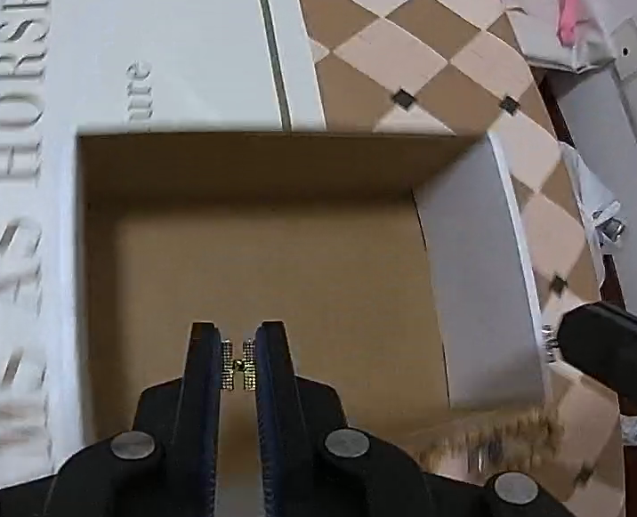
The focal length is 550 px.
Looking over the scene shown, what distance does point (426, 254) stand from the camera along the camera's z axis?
0.28 m

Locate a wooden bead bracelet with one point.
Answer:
[487, 441]

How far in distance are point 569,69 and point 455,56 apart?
590mm

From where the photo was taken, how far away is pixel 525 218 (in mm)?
318

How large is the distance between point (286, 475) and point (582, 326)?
115mm

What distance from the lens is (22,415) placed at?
0.654ft

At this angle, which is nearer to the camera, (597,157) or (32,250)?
(32,250)

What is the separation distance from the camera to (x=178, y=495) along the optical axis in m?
0.07

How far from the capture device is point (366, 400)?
0.25 metres

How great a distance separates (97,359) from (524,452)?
228 millimetres

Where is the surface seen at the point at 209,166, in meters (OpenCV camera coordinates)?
(-0.044, -0.037, 0.214)

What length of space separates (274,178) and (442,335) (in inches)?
4.64

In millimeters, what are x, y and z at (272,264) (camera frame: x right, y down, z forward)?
(-21, 3, 254)

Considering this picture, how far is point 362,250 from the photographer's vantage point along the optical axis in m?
0.27

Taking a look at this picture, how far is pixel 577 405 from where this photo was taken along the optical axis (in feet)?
0.98

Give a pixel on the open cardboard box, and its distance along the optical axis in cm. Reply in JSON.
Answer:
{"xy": [256, 268], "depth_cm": 25.0}

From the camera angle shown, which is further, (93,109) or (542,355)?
(93,109)

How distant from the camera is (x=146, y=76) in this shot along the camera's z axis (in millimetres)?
256
